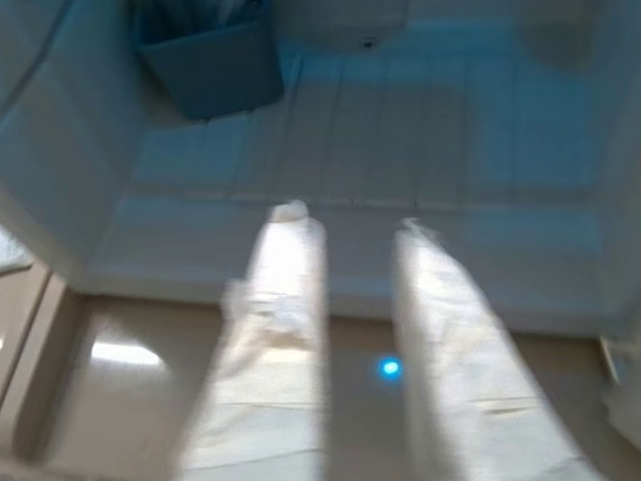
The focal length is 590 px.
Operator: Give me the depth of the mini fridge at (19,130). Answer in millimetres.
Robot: approximately 316 millimeters
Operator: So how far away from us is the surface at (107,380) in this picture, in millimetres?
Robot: approximately 404 millimeters
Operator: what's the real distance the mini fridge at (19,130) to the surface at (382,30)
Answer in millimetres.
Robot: approximately 261 millimeters
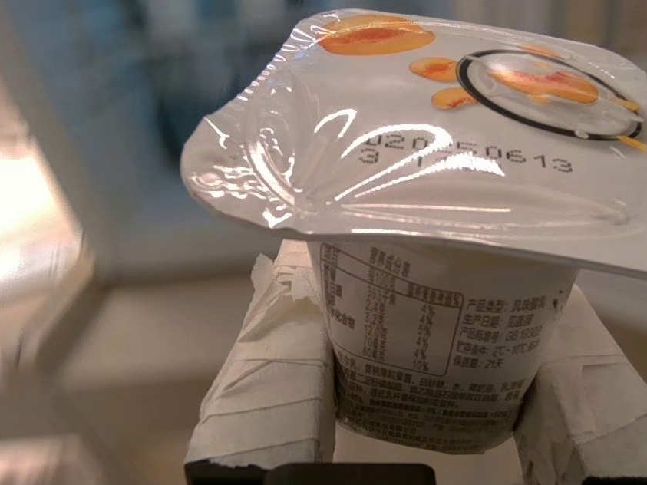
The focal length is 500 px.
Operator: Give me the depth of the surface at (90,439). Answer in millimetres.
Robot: approximately 483 millimeters
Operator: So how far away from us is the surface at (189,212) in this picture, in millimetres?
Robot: approximately 516 millimeters
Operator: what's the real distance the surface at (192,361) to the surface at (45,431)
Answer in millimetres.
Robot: approximately 174 millimeters
